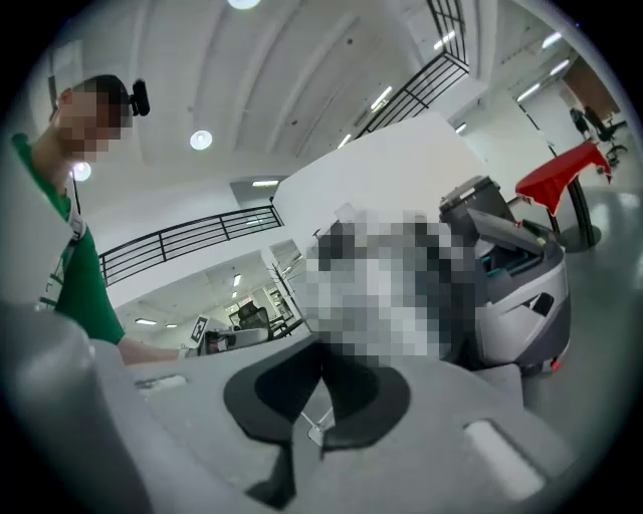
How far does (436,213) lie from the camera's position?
1.614 meters

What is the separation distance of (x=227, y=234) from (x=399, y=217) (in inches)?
142.32

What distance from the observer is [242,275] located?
16.205ft

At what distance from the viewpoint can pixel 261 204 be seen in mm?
5704

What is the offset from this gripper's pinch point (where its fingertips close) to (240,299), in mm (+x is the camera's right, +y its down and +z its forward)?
(-4309, 1983, 7104)

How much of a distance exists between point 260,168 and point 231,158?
1.077m

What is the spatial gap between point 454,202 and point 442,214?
187 mm

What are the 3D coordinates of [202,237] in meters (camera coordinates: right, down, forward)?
(-2.799, -0.541, 2.946)

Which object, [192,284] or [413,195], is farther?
[192,284]

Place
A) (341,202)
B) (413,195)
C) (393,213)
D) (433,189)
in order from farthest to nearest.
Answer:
1. (341,202)
2. (393,213)
3. (413,195)
4. (433,189)

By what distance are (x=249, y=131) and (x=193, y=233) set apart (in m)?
3.838

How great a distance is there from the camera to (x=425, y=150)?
1.409 meters

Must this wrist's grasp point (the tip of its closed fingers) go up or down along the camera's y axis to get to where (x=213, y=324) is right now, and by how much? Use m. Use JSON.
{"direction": "down", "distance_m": 0.075}

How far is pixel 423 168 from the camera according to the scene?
151.7cm

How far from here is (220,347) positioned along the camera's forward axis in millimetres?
210

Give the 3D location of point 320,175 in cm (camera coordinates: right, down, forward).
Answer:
(-4.6, -163.8, 267.1)

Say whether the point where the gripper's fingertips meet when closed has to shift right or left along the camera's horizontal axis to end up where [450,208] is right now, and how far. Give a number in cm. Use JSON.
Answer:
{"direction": "right", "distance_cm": 101.4}

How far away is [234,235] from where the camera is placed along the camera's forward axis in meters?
3.424

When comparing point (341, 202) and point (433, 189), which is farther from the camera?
point (341, 202)

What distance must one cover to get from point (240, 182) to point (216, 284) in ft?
11.175

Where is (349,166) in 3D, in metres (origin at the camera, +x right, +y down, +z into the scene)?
(0.418, -1.541, 2.213)

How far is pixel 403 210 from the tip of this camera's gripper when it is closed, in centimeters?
224.6

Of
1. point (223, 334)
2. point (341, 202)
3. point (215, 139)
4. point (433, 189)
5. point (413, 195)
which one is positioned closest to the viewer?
point (223, 334)

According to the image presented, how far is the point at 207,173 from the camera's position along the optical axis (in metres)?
3.540

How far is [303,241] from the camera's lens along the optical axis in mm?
3736

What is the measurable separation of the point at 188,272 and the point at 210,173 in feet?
10.567

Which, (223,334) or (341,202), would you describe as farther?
(341,202)
